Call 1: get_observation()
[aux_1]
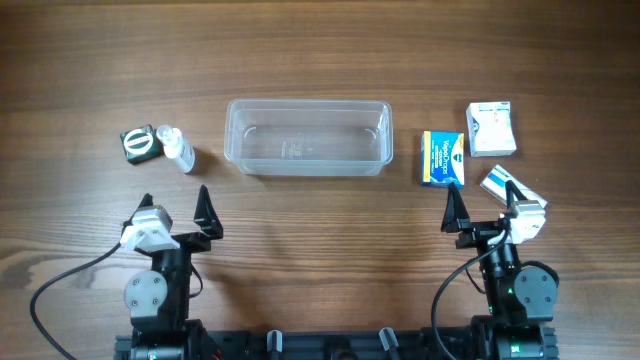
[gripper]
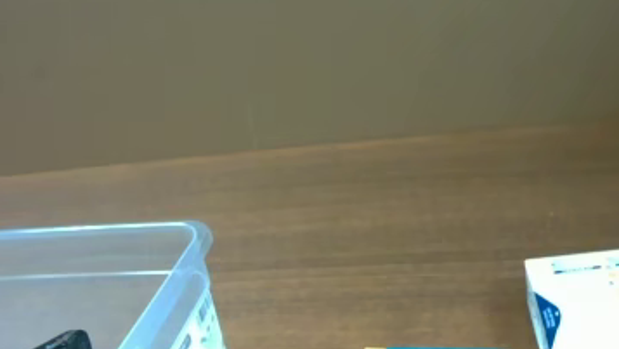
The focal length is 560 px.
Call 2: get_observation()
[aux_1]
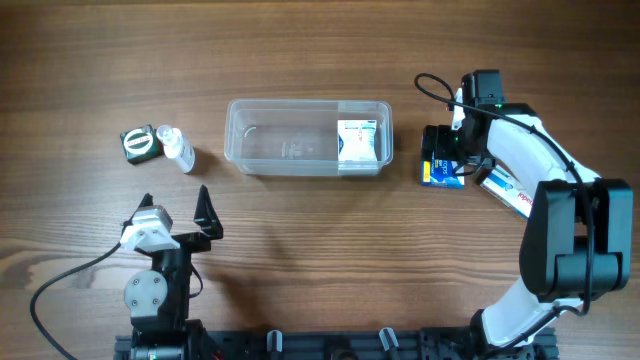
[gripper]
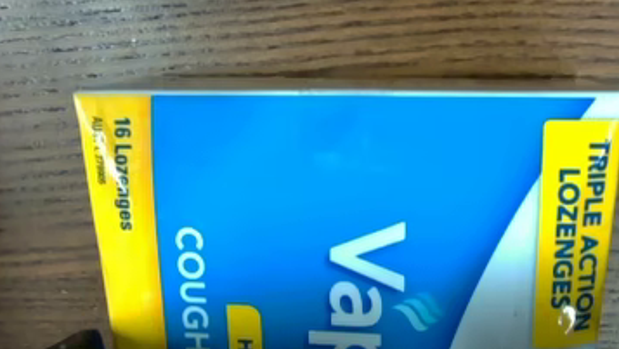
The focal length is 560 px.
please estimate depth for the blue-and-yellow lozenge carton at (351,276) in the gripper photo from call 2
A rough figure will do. Somewhere near 8 centimeters.
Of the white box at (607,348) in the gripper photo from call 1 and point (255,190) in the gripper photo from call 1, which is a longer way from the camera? I think point (255,190) in the gripper photo from call 1.
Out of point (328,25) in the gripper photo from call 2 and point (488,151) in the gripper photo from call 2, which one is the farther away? Point (328,25) in the gripper photo from call 2.
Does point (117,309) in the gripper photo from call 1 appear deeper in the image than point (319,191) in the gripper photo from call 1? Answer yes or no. no
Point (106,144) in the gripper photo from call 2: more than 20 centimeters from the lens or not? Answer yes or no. no
